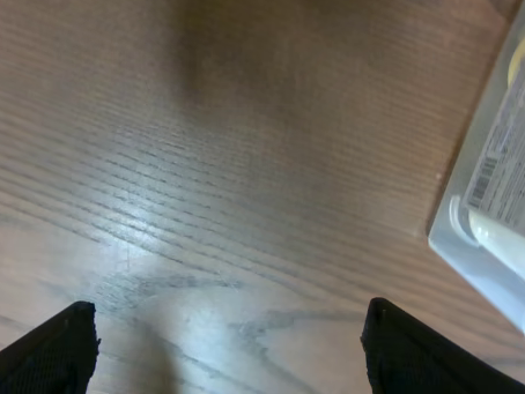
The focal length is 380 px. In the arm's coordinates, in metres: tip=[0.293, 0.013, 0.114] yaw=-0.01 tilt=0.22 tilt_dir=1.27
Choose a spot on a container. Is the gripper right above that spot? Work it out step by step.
Container: at (511, 239)
Where the gripper would land: (207, 193)
Error right in the image ~ 0.133 m
Error up in the image ~ -0.005 m
Image right, in the arm's axes = (cos(yaw), sin(yaw)) = (cos(-0.01), sin(-0.01)) = (1.000, -0.010)
Image up, in the arm's axes = (-sin(yaw), cos(yaw)) = (0.010, 1.000)
Move = error right * image right + error up * image up = 0.133 * (1.000, -0.010) + (-0.005) * (0.010, 1.000) = (0.133, -0.006) m
Target = tip + move = (0.293, 0.013) + (0.133, -0.006) = (0.426, 0.007) m
Distance to move = sqrt(0.133**2 + (-0.006)**2) = 0.133 m
Lined up (within 0.02 m)? 0.133 >= 0.02, so no
